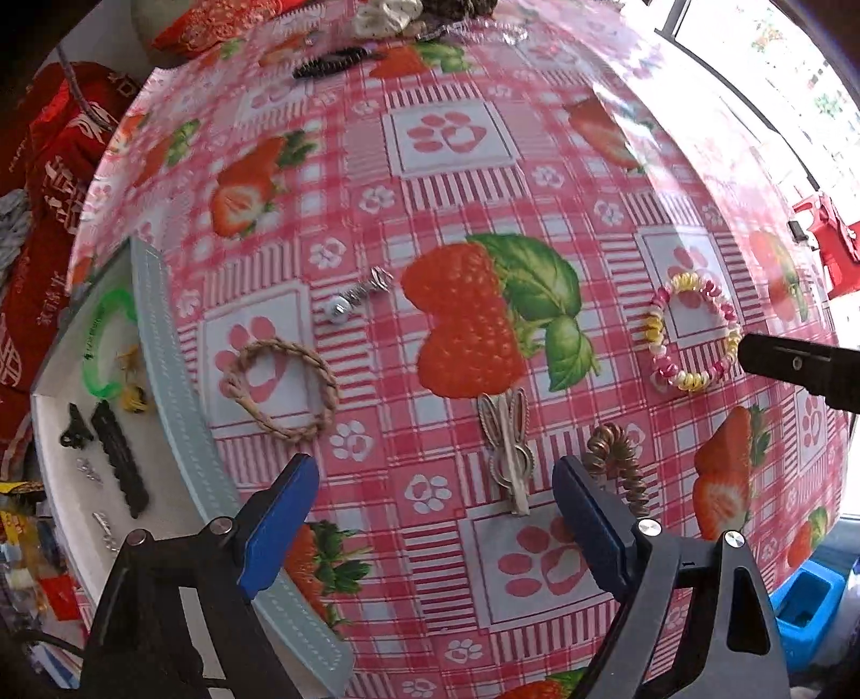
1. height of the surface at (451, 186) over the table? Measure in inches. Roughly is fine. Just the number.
0
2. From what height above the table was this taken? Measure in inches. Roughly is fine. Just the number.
6
